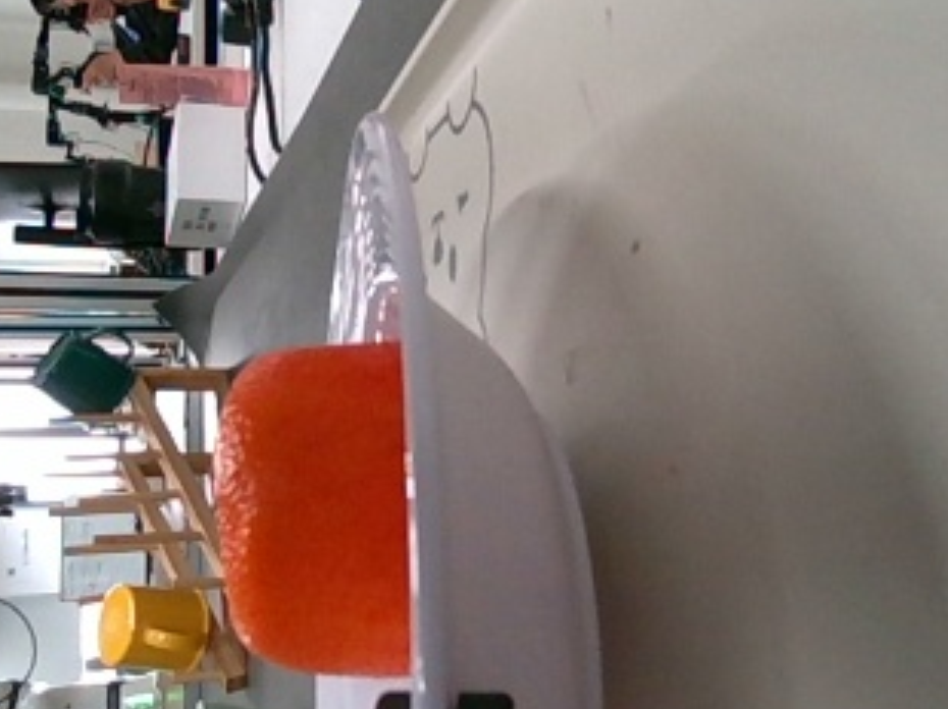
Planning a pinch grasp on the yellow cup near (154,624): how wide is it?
6 cm
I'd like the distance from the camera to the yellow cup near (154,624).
94 cm
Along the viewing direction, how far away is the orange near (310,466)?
20 cm
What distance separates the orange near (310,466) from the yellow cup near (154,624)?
80 cm
